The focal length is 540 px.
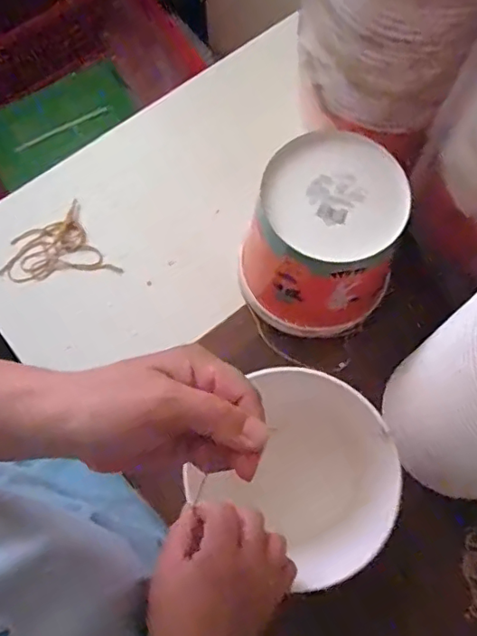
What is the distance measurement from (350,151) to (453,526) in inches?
15.06

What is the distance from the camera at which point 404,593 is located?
52.9 cm

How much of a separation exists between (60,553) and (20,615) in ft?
0.189

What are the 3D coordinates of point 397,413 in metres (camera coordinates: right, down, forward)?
(0.155, 0.093, 0.517)

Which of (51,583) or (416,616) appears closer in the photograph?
(51,583)

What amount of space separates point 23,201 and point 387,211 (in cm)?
42.4

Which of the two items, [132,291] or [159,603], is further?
[132,291]

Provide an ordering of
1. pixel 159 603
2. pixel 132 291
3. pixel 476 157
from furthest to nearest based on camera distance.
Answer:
pixel 132 291 > pixel 476 157 > pixel 159 603

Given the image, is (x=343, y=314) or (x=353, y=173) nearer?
(x=353, y=173)

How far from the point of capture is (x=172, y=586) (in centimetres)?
34.2

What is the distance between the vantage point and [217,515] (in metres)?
0.372

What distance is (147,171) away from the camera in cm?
67.0

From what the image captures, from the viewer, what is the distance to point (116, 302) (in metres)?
0.615

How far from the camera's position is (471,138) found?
45.2 centimetres

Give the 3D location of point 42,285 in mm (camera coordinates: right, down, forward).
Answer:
(-223, -36, 616)

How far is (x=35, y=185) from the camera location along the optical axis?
653mm

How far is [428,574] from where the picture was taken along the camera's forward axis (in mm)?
529

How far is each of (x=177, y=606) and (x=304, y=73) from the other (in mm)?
466

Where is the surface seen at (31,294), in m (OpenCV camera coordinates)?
(-0.234, -0.026, 0.612)

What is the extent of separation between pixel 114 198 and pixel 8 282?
6.17 inches

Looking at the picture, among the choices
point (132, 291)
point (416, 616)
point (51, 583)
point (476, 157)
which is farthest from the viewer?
point (132, 291)

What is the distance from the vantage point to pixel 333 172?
1.592 ft

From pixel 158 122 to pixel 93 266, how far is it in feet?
0.677
